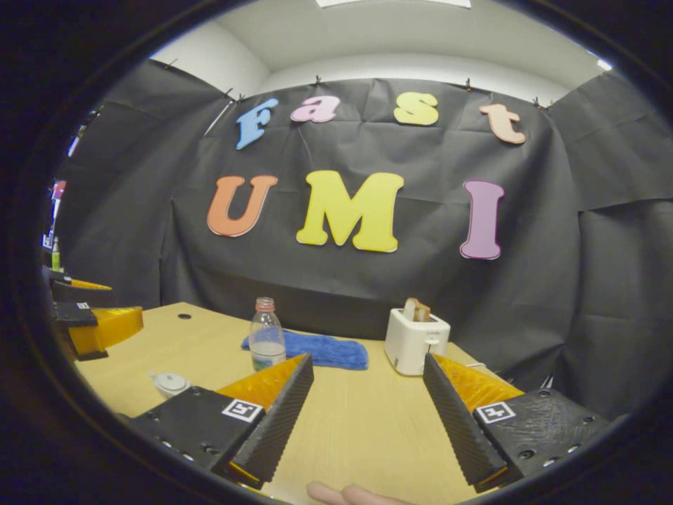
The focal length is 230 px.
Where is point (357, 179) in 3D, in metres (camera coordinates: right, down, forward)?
(0.070, -0.310, 0.806)

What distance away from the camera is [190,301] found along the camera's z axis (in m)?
0.979

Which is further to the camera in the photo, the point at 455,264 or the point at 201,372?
the point at 455,264

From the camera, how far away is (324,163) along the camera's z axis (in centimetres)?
86.1

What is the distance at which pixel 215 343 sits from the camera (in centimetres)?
56.1

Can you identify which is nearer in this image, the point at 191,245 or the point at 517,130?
the point at 517,130

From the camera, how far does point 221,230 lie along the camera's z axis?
3.112 feet

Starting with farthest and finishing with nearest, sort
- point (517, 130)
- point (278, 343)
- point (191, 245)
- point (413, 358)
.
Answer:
point (191, 245)
point (517, 130)
point (413, 358)
point (278, 343)

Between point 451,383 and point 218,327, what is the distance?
0.832m

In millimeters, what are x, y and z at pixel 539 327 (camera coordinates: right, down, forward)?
(661, 286, 479)

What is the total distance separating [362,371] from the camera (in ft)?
1.643

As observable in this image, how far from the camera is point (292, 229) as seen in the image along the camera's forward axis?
33.68 inches

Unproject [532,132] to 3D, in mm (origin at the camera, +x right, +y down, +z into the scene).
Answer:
(831, -637, 565)

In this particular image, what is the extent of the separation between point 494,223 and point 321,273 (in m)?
0.629

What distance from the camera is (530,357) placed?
0.459 metres

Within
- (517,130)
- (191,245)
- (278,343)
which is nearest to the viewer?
(278,343)

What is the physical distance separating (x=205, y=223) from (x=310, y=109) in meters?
0.844

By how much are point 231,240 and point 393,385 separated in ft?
2.859

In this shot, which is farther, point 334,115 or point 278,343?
point 334,115

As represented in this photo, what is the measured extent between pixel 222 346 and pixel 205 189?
3.063ft

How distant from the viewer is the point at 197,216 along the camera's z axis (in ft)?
3.327

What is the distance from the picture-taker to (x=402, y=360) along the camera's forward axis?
18.94 inches

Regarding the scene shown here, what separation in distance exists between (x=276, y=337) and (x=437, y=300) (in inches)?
21.87
